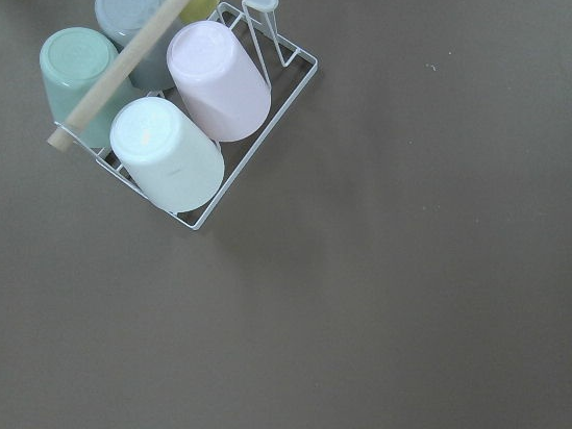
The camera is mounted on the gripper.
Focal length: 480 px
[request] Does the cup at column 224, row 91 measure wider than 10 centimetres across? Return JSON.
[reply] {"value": false}
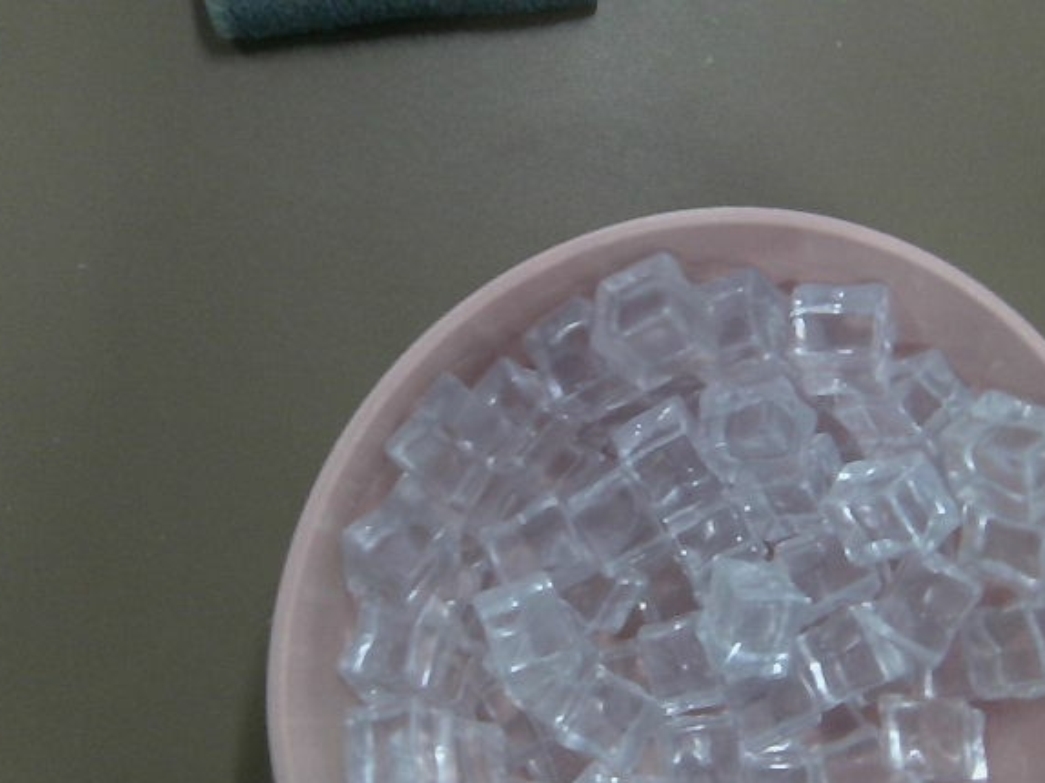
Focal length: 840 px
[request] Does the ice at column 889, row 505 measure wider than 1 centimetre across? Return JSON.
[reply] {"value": true}
